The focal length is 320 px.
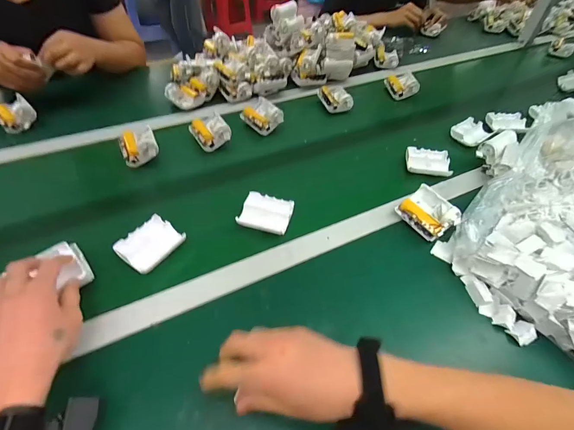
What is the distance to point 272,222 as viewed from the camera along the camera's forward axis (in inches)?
19.75

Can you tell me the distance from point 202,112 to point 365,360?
0.629 meters

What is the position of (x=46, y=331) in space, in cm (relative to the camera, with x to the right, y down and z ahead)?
(-23.2, 11.3, 30.5)

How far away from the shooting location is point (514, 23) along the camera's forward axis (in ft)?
3.698

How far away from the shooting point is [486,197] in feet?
1.663

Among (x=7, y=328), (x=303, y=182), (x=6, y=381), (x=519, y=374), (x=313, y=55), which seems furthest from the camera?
(x=313, y=55)

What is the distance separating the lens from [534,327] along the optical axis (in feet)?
1.331

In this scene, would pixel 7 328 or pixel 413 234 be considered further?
pixel 413 234

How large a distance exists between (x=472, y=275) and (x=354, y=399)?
10.91 inches

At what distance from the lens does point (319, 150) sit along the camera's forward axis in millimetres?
685

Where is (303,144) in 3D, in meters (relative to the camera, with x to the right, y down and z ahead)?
(0.035, -0.153, 0.687)

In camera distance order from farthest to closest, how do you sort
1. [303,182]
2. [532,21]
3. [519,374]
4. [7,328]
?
1. [532,21]
2. [303,182]
3. [519,374]
4. [7,328]

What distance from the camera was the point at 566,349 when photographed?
387mm

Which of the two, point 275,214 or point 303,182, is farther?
point 303,182

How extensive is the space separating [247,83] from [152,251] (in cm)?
48.2

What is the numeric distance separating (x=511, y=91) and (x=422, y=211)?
821 millimetres

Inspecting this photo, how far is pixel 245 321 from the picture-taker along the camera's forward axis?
0.417m

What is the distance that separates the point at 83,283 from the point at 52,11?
789 mm

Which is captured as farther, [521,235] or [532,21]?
[532,21]

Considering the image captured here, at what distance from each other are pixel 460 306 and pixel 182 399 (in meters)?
0.380

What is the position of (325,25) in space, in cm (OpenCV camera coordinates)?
(10.4, -51.2, 85.1)

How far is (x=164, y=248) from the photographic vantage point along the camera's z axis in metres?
0.473

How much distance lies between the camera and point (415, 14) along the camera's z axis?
1090 mm
